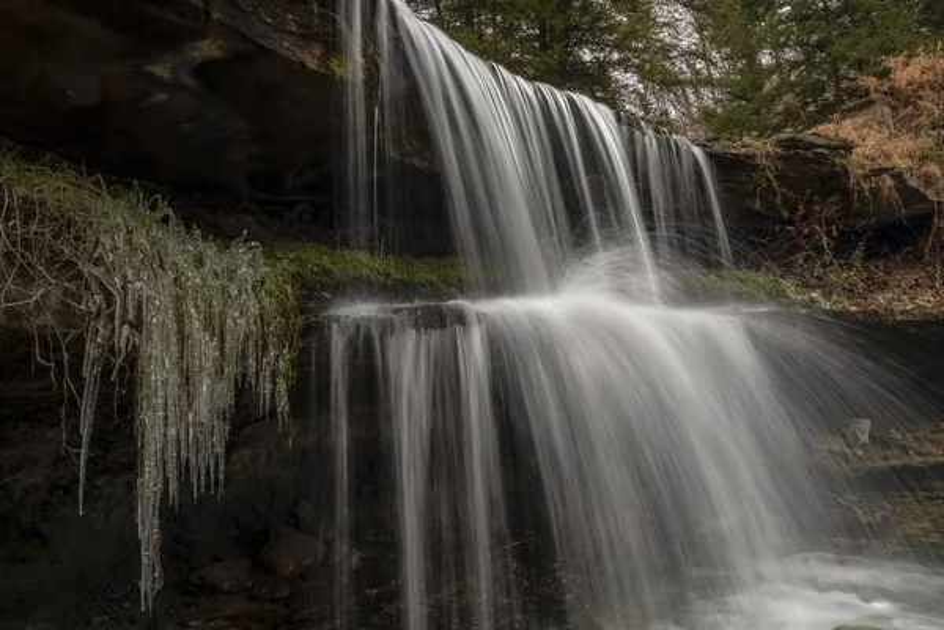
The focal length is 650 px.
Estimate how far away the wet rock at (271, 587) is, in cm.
369.1
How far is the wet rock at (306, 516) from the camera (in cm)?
393.3
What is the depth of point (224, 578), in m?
3.635
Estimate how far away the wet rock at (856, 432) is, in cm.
647.7
